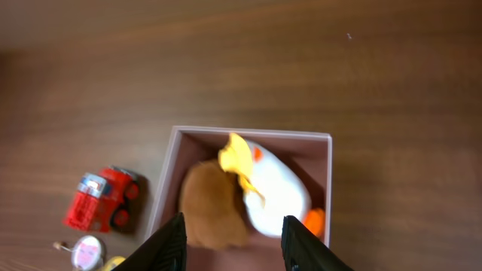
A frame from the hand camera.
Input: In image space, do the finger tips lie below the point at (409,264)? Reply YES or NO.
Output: NO.
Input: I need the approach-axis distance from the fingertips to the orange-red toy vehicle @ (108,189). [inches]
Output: 8.5 in along the approach axis.
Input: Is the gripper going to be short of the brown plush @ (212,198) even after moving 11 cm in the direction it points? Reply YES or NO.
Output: YES
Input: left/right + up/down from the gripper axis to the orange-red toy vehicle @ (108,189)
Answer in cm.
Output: You'd move 19.2 cm left and 14.8 cm down.
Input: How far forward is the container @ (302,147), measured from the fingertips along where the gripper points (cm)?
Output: The container @ (302,147) is 19.3 cm ahead.
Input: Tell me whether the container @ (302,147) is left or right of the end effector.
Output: Right!
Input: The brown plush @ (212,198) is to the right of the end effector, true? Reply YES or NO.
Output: NO
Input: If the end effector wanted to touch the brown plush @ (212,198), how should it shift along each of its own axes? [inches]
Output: The gripper should go 1.3 in left, 4.5 in down and 6.1 in forward.
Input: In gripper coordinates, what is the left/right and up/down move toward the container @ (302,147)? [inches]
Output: To line the gripper up with the container @ (302,147) in its own frame, it should move 3.0 in right and 2.6 in down.
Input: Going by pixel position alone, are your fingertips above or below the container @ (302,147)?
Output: The fingertips appear below the container @ (302,147) in the image.
